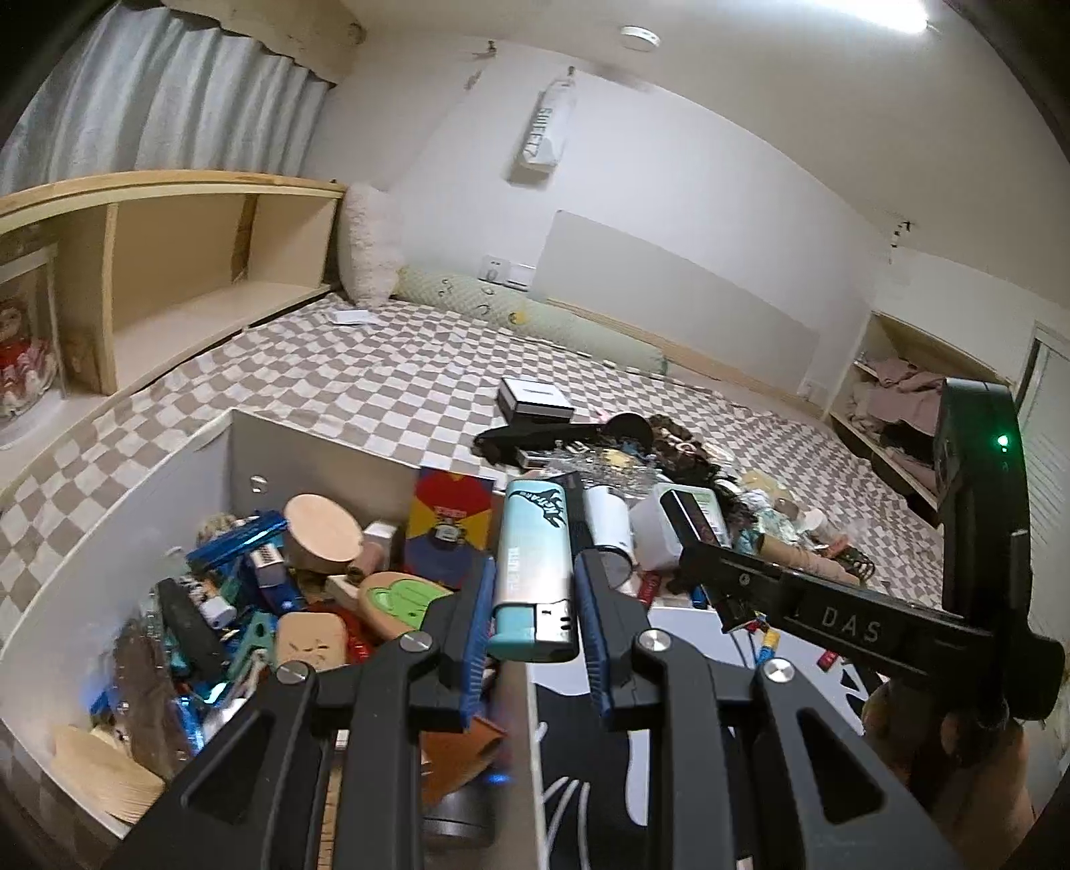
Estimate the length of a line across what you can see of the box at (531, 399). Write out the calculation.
Actual size ≈ 12.7 cm
Endpoints: (497, 399), (568, 400)
Size in pixels = √((568 - 497)² + (400 - 399)²) = 71 px
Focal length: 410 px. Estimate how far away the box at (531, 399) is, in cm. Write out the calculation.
Distance from the camera = focal length × actual size / size in pixels = 410 × 12.7 / 71 = 73.3 cm
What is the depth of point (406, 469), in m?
0.311
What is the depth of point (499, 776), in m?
0.165
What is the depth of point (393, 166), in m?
1.019
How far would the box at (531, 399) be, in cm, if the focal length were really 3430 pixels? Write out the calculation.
Distance from the camera = focal length × actual size / size in pixels = 3430 × 12.7 / 71 = 613.5 cm
